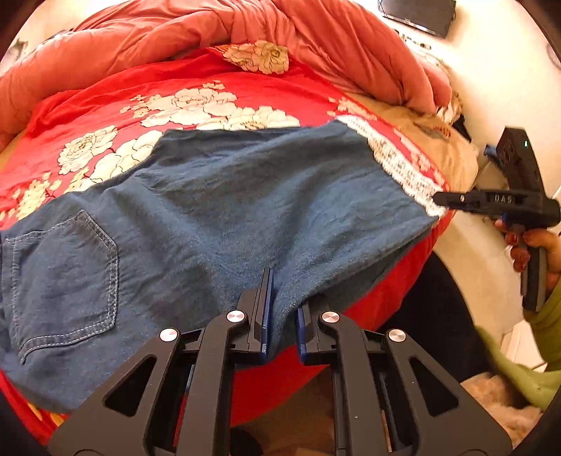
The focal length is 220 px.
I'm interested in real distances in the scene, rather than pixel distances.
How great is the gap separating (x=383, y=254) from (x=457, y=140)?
0.77m

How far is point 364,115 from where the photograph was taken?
36.7cm

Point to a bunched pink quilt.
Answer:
(209, 31)

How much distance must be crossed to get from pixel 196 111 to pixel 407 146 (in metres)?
0.37

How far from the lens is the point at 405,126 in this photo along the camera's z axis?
1.462 ft

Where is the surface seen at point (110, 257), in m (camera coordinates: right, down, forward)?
(-0.116, 0.023, 0.114)

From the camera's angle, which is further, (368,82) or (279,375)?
(368,82)

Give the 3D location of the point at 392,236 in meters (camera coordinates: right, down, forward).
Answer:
(0.087, 0.010, 0.151)

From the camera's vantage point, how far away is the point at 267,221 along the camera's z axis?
0.15 m

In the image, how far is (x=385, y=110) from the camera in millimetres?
484

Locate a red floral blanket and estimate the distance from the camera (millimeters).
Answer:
(196, 84), 363 millimeters

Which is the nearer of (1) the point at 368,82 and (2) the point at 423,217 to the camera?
(2) the point at 423,217

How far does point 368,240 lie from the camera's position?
5.68 inches

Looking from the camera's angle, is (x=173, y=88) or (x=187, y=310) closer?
(x=187, y=310)

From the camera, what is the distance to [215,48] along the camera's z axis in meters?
0.40

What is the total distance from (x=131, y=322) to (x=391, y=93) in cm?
73.5

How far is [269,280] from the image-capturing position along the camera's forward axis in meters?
0.11

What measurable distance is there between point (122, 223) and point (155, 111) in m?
0.25

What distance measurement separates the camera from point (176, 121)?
26.1 centimetres
